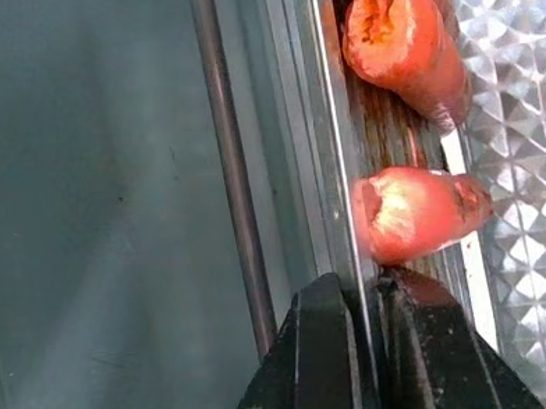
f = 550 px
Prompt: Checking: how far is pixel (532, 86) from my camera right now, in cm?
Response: about 21.2 cm

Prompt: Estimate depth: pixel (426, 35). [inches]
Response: about 3.6 in

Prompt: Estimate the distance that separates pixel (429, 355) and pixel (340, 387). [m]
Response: about 0.013 m

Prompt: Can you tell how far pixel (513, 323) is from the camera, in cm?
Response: about 22.2 cm

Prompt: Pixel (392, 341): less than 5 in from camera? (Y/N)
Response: Y

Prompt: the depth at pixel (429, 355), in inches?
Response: about 2.6 in

